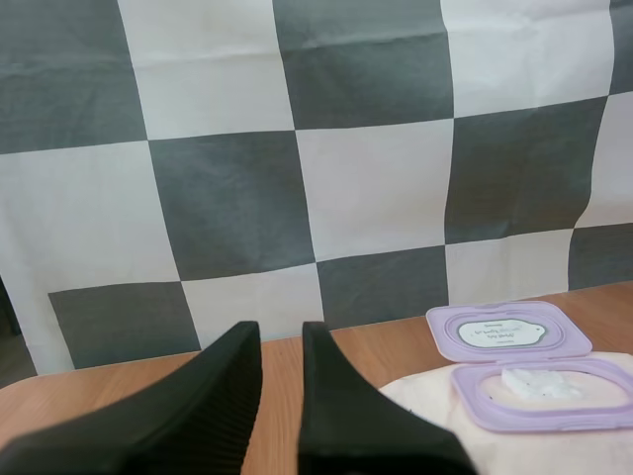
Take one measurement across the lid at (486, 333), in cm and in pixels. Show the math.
True size ≈ 10.9 cm
Edges: (433, 336), (576, 328)
Apparent size = √((576 − 433)² + (336 − 328)²) = 143 px
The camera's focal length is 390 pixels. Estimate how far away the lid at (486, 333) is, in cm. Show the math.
Depth = focal length × true size ÷ apparent size = 390 × 10.9 ÷ 143 = 29.7 cm
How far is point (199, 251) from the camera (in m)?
0.42
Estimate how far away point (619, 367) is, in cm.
24.1
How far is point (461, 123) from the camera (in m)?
0.37
